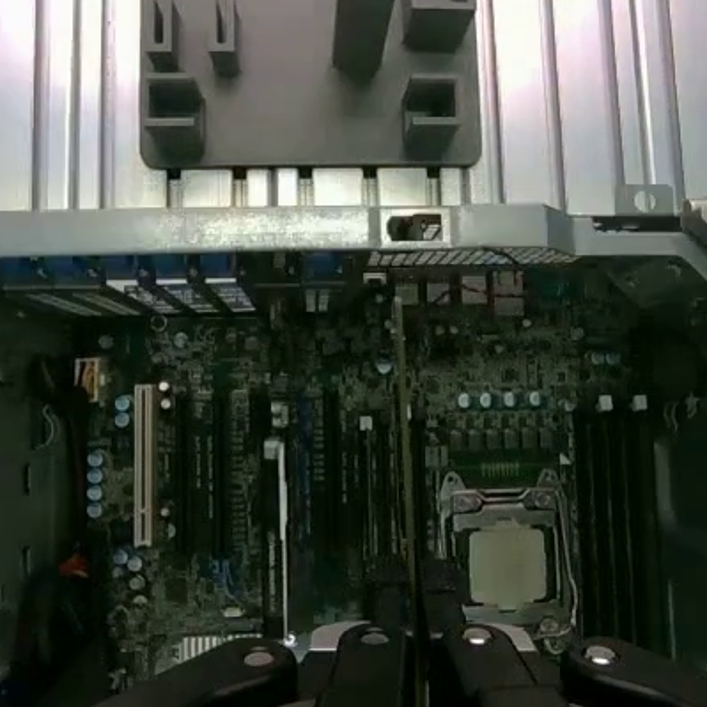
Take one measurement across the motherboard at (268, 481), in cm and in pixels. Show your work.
True size ~ 27.4 cm
Edges: (83, 498), (572, 454)
Size in the image = sqrt((572 - 83)**2 + (498 - 454)**2) = 491 px
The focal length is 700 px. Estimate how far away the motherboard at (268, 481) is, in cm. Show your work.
Distance from the camera = focal length * true size / size in the image = 700 * 27.4 / 491 = 39.1 cm
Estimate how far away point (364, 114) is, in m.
0.433
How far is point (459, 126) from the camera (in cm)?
39.9
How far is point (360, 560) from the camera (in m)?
0.388
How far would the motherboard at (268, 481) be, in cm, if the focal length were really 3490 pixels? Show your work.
Distance from the camera = focal length * true size / size in the image = 3490 * 27.4 / 491 = 194.8 cm
